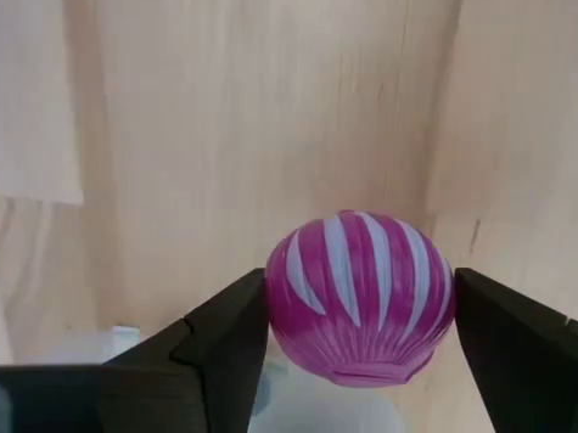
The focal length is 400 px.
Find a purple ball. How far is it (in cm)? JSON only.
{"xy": [360, 293], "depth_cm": 8.7}
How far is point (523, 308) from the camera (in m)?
0.081
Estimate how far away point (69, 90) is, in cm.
14.7
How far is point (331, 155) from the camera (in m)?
0.147
